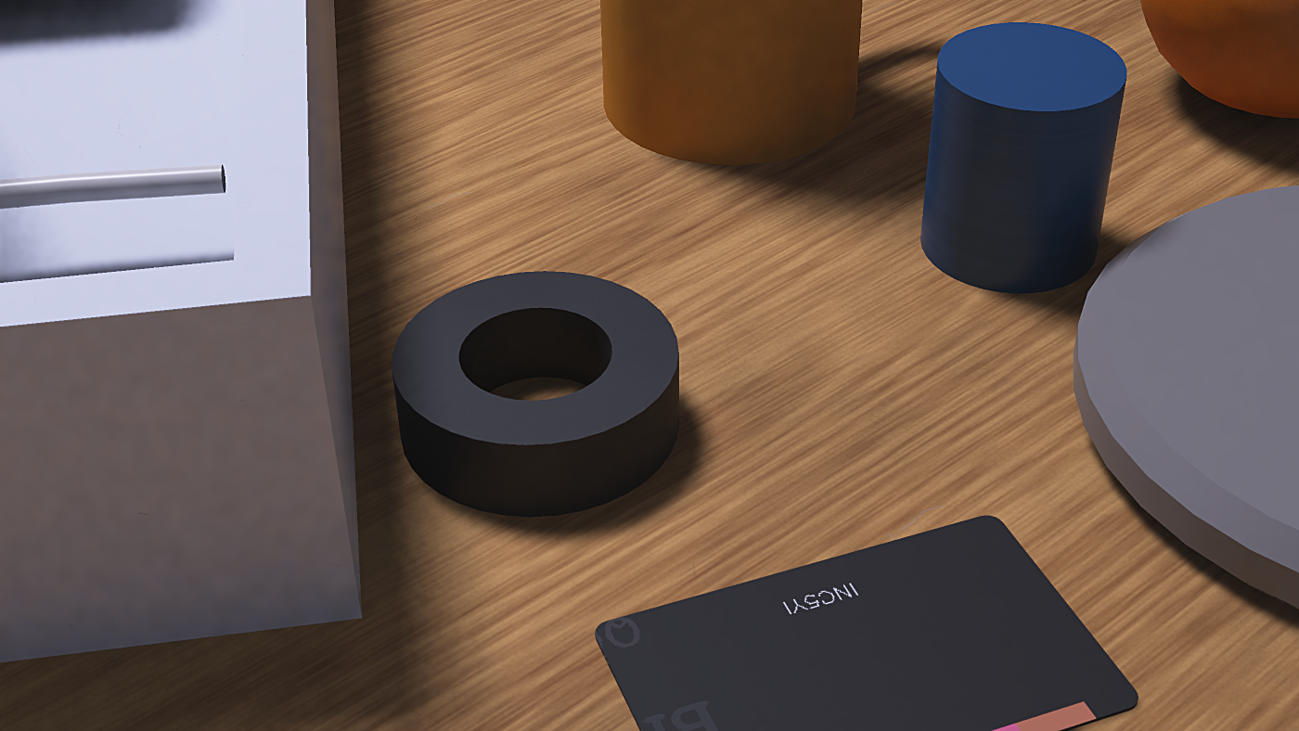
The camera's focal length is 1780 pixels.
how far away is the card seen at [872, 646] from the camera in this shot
roughly 32.8 cm
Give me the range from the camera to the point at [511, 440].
roughly 34.8 cm
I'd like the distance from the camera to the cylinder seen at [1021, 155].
roughly 39.5 cm
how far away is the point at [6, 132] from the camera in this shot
roughly 47.7 cm
